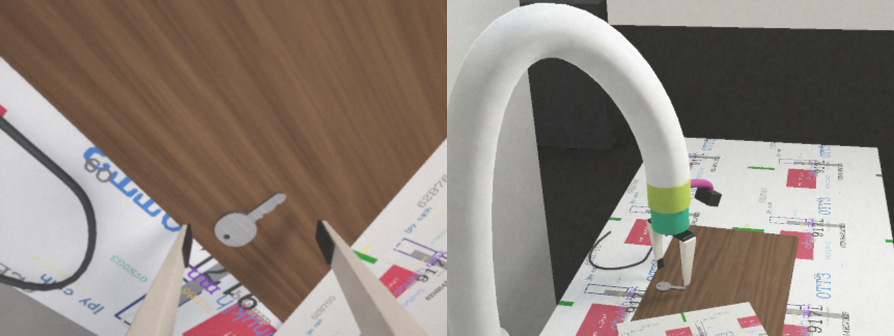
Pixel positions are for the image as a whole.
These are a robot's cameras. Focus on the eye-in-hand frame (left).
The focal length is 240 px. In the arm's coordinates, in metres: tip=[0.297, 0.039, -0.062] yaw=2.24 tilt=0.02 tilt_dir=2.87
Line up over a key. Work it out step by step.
Key: pixel (245, 222)
Going straight down, the gripper lands at: (249, 207)
Error right in the picture ≈ -0.003 m
Error up in the picture ≈ -0.008 m
Picture right, in the arm's axes = (cos(yaw), sin(yaw)) = (cos(2.24), sin(2.24)) = (-0.620, 0.784)
Picture up, in the arm's axes = (-sin(yaw), cos(yaw)) = (-0.784, -0.620)
Move = error right · picture right + error up · picture up = -0.003 · (-0.620, 0.784) + (-0.008) · (-0.784, -0.620) = (0.008, 0.003) m
New position = tip + move = (0.297, 0.039) + (0.008, 0.003) = (0.305, 0.042) m
Distance to move = √(0.008² + 0.003²) = 0.009 m
Lined up before moving (within 0.02 m)? 0.009 < 0.02, so yes
